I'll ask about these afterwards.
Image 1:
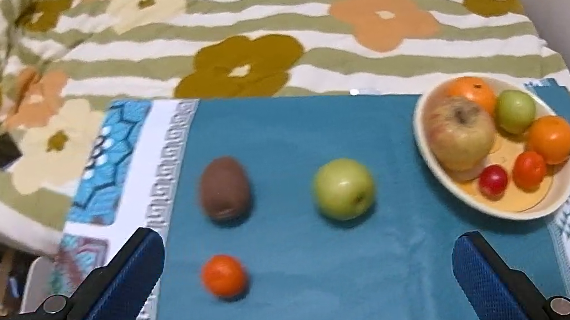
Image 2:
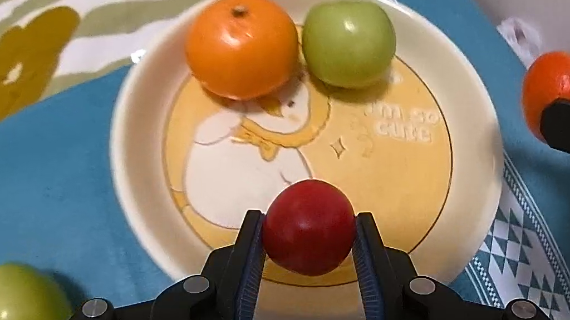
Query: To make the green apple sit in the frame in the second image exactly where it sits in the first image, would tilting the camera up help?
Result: yes
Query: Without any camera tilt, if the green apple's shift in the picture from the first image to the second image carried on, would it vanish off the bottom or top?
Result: top
